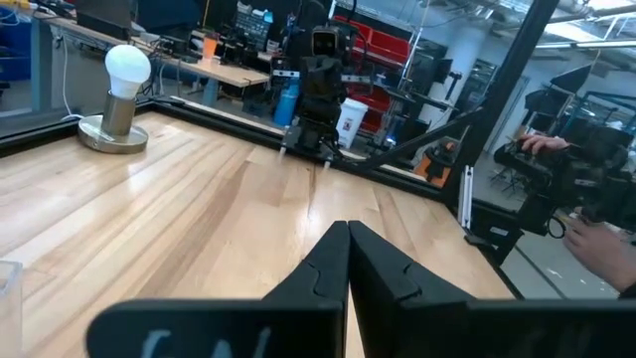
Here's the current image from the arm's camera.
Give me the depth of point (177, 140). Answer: Depth: 60.7 cm.
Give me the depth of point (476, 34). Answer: Depth: 388.1 cm.
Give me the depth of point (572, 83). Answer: Depth: 411.4 cm.
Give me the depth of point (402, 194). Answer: Depth: 74.5 cm.
